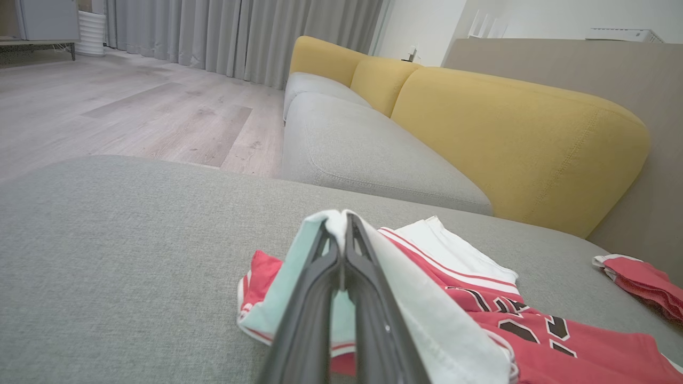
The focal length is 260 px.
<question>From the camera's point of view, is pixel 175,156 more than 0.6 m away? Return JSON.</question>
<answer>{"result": true}</answer>
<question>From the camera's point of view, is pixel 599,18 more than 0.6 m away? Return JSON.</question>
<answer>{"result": true}</answer>
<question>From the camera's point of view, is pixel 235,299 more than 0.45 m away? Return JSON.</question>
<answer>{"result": false}</answer>
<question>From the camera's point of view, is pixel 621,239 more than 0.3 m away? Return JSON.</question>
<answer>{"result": true}</answer>
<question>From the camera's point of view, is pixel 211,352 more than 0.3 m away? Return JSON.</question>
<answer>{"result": false}</answer>
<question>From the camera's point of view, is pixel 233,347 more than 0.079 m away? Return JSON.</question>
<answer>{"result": true}</answer>
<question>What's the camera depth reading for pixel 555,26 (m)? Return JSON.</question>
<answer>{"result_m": 1.252}</answer>
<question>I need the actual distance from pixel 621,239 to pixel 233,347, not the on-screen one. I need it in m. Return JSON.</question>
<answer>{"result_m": 1.009}</answer>
